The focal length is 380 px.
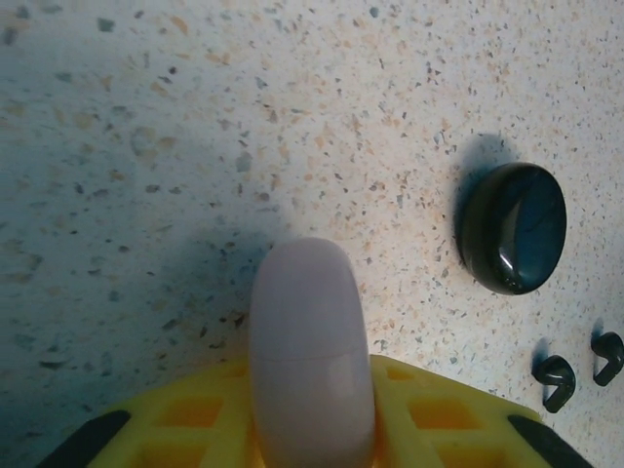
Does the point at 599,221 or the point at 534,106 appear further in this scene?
the point at 599,221

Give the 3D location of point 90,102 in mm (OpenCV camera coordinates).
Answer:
(-44, -26, 75)

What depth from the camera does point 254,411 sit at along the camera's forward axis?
0.200 feet

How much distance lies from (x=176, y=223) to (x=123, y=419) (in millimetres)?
41

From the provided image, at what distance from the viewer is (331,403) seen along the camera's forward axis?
5.7 cm

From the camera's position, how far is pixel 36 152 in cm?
7.1

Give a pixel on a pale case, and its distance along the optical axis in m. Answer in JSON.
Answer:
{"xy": [310, 341], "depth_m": 0.058}

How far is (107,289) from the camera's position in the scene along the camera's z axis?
3.10 inches

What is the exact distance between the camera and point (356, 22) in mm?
109

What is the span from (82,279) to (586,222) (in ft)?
0.755

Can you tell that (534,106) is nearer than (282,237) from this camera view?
No

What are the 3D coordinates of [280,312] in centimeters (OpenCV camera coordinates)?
(-0.5, 1.3, 6.1)

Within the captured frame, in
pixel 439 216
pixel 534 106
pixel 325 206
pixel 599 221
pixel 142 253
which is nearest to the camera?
pixel 142 253

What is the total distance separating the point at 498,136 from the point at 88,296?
0.151 meters

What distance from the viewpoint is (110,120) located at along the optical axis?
0.077m

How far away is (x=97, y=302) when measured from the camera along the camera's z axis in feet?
0.256

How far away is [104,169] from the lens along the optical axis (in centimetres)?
7.7

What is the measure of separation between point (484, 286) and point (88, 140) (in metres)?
0.135
